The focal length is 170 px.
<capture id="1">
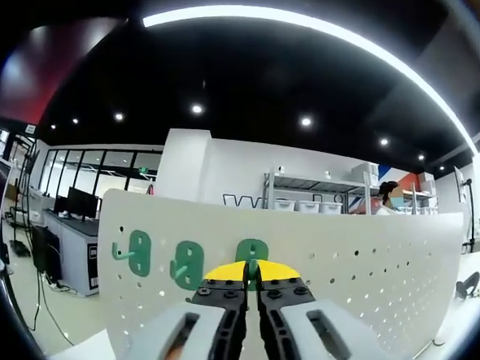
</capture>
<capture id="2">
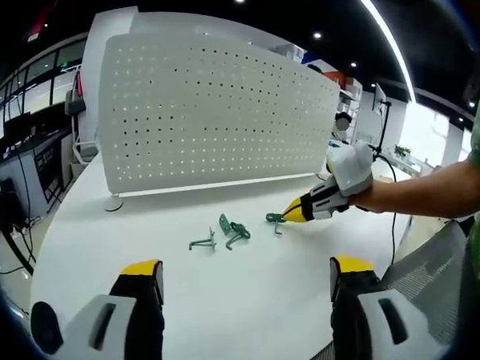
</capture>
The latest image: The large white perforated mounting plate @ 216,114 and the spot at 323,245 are 1.2 feet apart.
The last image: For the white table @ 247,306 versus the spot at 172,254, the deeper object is the spot at 172,254.
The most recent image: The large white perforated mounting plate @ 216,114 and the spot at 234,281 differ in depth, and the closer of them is the spot at 234,281.
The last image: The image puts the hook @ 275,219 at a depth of 1.1 feet.
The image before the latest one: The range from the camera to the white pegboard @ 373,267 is 0.4 feet.
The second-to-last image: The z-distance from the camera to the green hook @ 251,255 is 0.4 feet.
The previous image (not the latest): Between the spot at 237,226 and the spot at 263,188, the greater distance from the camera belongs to the spot at 263,188.
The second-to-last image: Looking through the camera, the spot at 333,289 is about 0.4 feet away.
